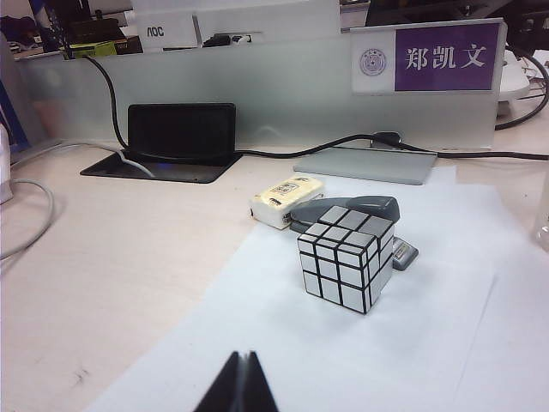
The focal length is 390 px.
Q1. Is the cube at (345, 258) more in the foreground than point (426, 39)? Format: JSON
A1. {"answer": true}

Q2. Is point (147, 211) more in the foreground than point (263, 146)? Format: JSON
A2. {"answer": true}

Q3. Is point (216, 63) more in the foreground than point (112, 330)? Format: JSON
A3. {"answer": false}

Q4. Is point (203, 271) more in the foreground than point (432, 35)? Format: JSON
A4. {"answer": true}

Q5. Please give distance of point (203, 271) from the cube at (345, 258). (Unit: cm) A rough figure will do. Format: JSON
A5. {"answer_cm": 16}

